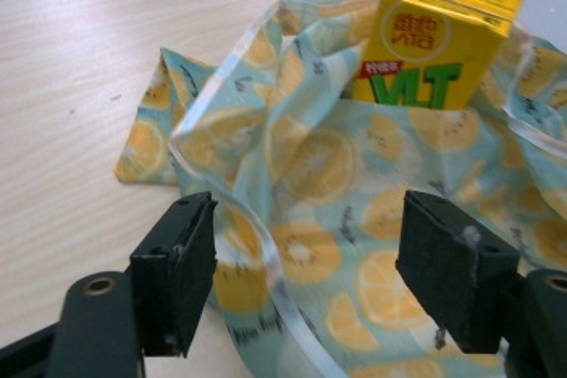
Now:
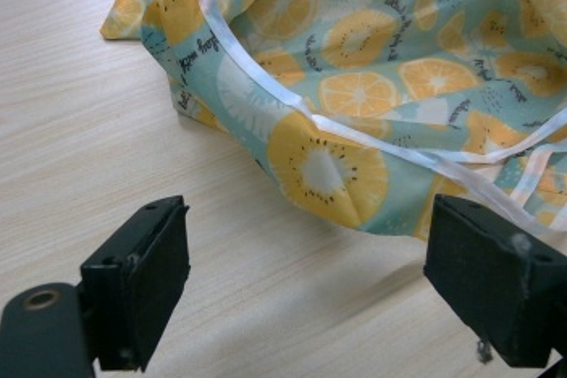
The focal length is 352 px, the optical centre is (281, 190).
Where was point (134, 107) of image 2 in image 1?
hidden
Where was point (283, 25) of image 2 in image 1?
[316, 189]
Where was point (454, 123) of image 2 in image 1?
hidden
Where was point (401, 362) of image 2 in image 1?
out of view
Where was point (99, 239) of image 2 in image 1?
out of view
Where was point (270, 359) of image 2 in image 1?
out of view
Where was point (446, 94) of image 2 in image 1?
hidden
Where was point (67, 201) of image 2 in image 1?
out of view
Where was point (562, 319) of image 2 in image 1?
on the gripper
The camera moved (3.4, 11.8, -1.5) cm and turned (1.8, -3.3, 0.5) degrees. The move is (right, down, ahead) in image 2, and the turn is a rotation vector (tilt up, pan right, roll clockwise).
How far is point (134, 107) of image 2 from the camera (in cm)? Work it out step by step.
In image 1: hidden, so can't triangulate
Depth by eye ≈ 21.4 cm
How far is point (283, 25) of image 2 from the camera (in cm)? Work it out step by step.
In image 1: (316, 189)
Lens distortion: small
With the camera's turn undone = (316, 189) rotated by (-1.8, 3.3, -0.5) degrees = (337, 200)
Disparity in y = 200 - 25 = 175 px
Pixels from centre = 200 - 190 = 10 px
Depth = (focal length · move down - pixels from centre · move ahead) / disparity = (352 · 11.8 - 10 · (-1.5)) / 175 = (4153.6 - (-15)) / 175 = 4168.6 / 175 = 23.8 cm
